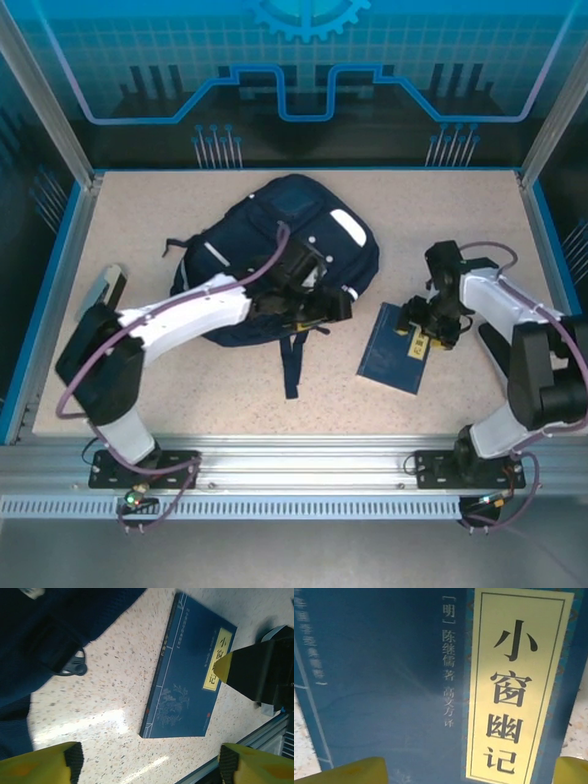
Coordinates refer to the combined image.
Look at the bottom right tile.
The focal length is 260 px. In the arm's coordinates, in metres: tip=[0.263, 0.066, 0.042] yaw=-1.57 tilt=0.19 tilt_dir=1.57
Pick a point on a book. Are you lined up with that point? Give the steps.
Book: at (385, 644)
Going straight down, the gripper lands at: (480, 726)
Gap right in the image ≈ -0.039 m
Gap up in the image ≈ 0.037 m
Image right, in the arm's axes = (cos(yaw), sin(yaw)) = (cos(-1.57), sin(-1.57)) = (0.001, -1.000)
Image up, in the arm's axes = (-sin(yaw), cos(yaw)) = (1.000, 0.001)
Move = gap right × image right + gap up × image up = -0.039 × (0.001, -1.000) + 0.037 × (1.000, 0.001) = (0.037, 0.039) m
New position = tip + move = (0.263, 0.066) + (0.037, 0.039) = (0.300, 0.105) m
Distance to move = √(0.037² + 0.039²) = 0.054 m
Lined up (within 0.02 m)? 0.054 ≥ 0.02, so no
